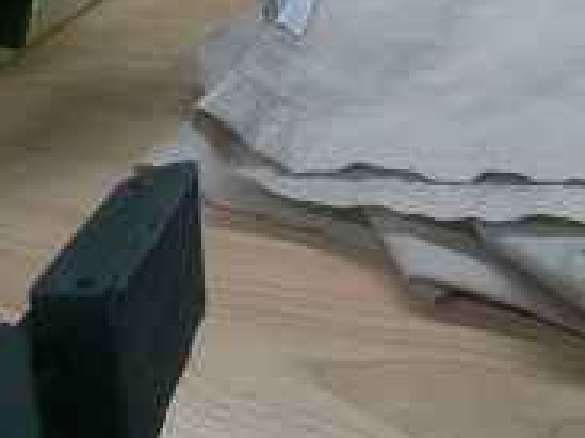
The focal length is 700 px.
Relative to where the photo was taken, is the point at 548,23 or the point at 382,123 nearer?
the point at 382,123

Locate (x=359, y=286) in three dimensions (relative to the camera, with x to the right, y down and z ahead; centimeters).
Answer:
(1.9, 1.8, 19.1)

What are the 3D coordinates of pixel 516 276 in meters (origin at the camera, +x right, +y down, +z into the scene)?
(0.054, 0.014, 0.166)

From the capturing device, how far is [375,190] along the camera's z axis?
0.19 meters

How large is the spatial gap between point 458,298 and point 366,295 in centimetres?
2.5

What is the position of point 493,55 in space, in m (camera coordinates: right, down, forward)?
(0.071, -0.057, 0.236)

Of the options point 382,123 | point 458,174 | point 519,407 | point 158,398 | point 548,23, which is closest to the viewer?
point 158,398

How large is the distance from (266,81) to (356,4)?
57mm

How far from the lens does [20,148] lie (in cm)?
28.6

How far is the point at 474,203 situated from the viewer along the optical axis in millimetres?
175

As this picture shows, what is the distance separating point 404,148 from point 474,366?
71 mm

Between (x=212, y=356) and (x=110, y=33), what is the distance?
0.767ft

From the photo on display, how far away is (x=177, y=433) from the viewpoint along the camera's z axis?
16.8 cm

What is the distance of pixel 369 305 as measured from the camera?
0.18 metres

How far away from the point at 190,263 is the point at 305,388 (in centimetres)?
8.4

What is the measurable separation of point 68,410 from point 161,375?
1.3cm

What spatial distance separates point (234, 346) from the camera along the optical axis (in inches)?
7.23

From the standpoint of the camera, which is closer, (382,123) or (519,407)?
(519,407)

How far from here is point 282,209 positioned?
8.49 inches

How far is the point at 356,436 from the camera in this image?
0.16 m

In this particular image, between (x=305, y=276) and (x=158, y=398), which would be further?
(x=305, y=276)

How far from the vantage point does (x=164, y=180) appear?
0.313 ft

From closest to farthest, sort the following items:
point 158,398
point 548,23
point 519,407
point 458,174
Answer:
point 158,398 → point 519,407 → point 458,174 → point 548,23
